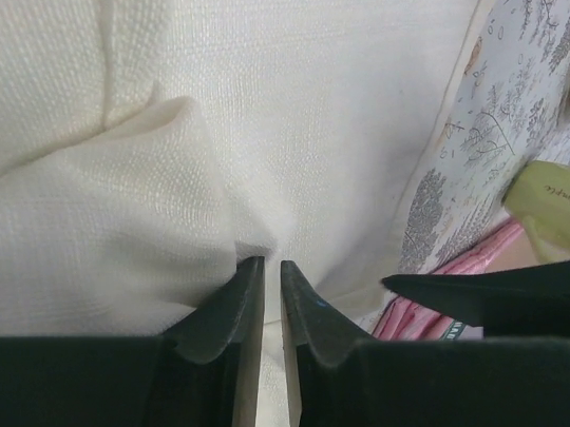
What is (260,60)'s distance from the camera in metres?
0.105

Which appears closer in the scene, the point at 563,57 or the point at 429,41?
the point at 429,41

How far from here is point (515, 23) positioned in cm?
22.1

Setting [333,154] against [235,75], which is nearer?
[235,75]

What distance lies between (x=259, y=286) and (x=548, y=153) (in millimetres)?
526

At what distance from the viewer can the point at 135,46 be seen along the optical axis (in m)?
0.079

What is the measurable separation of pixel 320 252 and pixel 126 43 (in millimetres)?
126

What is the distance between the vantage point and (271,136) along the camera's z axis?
0.122 metres

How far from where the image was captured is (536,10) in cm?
23.3

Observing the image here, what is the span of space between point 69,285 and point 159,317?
3.3 centimetres

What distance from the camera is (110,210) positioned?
0.084 meters

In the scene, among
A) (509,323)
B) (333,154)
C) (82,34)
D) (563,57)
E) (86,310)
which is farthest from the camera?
(563,57)

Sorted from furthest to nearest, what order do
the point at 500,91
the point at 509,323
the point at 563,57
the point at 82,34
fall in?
the point at 563,57 > the point at 500,91 > the point at 509,323 > the point at 82,34

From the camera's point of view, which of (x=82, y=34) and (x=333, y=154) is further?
(x=333, y=154)

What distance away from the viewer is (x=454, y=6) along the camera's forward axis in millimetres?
161

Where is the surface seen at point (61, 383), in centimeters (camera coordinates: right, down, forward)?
(-1.7, 1.3, 3.1)

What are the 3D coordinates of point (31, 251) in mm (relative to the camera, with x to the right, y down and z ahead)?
(-49, 7, 77)

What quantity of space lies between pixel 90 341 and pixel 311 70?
105mm

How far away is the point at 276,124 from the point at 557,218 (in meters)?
0.392

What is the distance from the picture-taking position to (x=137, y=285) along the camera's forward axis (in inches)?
4.00

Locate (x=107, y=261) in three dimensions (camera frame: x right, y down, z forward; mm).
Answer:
(-39, 11, 90)

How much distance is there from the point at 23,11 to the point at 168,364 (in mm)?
60

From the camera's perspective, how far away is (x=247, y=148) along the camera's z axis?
0.384 feet
